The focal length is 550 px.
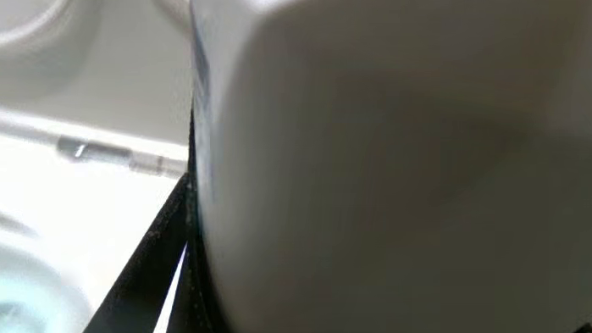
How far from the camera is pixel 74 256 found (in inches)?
15.64

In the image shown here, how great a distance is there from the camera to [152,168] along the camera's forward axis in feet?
1.373

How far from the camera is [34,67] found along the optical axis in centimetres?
34.0

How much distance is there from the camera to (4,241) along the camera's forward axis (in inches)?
17.55

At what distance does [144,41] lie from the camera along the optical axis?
12.17 inches

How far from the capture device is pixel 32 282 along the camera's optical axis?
47.9 centimetres

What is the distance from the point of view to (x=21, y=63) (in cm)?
33.9

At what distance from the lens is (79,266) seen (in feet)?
1.299

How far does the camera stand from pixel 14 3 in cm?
31.1

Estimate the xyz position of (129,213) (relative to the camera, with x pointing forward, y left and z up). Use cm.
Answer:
(41.4, 12.9, -3.7)

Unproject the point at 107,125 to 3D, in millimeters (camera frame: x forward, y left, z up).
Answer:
(385, 134, 28)

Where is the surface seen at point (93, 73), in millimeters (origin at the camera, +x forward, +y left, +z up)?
(338, 126, 57)
